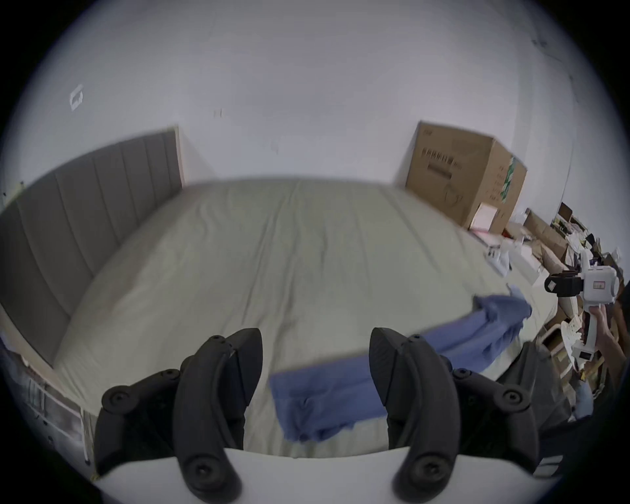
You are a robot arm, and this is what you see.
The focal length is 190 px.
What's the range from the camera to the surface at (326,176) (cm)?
109.9 centimeters
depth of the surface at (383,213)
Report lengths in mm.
720 millimeters
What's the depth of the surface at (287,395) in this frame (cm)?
20.7 centimeters
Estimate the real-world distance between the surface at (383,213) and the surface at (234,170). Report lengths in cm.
85.7 centimeters
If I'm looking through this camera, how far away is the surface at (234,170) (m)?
0.969 meters
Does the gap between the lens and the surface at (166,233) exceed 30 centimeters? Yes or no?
yes
